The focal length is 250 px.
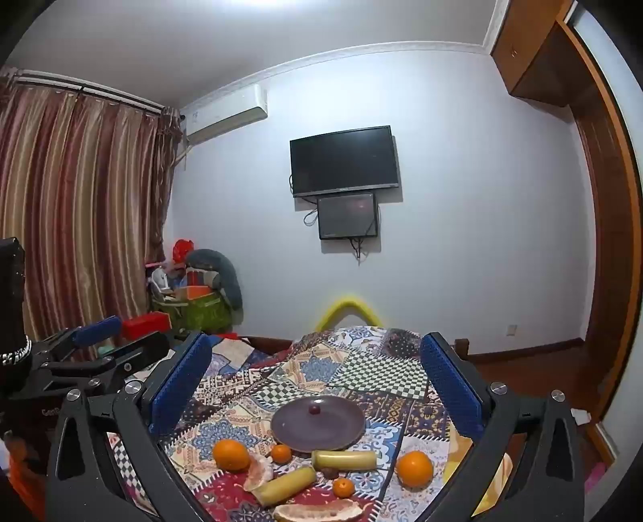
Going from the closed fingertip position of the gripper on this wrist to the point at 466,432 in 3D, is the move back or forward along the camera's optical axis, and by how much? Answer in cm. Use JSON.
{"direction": "back", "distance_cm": 6.4}

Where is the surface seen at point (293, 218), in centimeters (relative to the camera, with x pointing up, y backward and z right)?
(35.2, -178.9, -15.4)

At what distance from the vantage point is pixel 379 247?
5.316 feet

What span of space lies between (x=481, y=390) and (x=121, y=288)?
85.28 inches

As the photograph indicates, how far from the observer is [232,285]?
1896 millimetres

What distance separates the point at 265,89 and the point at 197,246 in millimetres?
1546

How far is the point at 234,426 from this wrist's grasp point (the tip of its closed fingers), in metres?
0.460

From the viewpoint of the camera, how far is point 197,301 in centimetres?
167.8

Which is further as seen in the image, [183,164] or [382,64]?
[183,164]

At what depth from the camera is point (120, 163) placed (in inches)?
58.23

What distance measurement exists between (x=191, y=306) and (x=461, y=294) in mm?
1903

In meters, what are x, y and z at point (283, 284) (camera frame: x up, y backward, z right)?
(-0.139, -1.872, -0.232)

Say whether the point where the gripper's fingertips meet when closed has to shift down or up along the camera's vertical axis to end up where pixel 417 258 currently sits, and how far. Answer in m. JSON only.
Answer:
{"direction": "up", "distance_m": 0.090}

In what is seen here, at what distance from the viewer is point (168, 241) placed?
2145mm

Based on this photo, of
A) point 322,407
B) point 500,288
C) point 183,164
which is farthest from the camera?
point 183,164

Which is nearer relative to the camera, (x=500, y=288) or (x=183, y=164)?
(x=500, y=288)

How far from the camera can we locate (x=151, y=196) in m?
1.896

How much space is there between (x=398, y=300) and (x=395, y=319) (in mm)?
132

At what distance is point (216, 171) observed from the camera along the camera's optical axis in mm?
1967

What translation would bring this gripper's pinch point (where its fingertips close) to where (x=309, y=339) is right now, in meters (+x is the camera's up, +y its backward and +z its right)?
(-0.262, -0.857, -0.023)

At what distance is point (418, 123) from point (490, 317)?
145.4 centimetres

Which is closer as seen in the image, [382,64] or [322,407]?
[322,407]

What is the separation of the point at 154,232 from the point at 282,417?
2.144 meters

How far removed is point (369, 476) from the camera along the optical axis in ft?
0.953

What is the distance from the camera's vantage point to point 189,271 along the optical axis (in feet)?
5.972

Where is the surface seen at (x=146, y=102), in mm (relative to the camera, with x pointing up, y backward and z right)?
(1610, -1615, -1646)

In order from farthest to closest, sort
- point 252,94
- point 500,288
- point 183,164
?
point 183,164
point 252,94
point 500,288
